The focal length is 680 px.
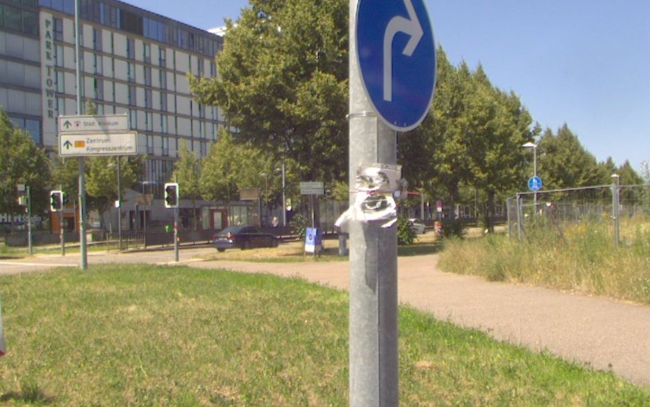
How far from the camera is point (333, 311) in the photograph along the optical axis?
10013 mm

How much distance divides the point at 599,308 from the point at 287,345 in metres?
5.76

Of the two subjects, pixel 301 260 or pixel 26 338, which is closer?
pixel 26 338

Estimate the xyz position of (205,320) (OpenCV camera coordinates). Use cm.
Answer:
(-165, 154, 926)

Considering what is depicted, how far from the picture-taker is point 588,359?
7.25 m

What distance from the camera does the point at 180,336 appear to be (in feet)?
26.7

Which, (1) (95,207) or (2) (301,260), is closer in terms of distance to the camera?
(2) (301,260)

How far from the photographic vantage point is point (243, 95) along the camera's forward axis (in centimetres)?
2790

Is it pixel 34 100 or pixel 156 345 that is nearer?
pixel 156 345

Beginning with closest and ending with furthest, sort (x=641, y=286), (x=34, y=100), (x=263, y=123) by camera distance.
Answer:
(x=641, y=286) < (x=263, y=123) < (x=34, y=100)

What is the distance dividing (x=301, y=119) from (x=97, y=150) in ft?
27.2

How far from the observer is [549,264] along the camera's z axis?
45.6 ft

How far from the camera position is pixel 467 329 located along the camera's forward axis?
329 inches

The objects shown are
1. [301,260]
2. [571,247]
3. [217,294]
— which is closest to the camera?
[217,294]

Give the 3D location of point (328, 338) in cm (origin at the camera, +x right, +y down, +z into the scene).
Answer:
(4, 142, 740)

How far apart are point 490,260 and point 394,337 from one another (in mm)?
8597

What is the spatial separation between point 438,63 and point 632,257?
34.4 feet

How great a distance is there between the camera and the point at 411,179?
42514 millimetres

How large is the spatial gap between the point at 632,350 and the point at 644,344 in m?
0.33

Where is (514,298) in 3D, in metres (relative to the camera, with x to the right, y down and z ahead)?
(3.33, 1.62, 12.20)

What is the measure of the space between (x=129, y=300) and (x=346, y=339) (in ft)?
19.6

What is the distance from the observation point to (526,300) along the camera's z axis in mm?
11865

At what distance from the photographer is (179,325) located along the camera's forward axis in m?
9.14
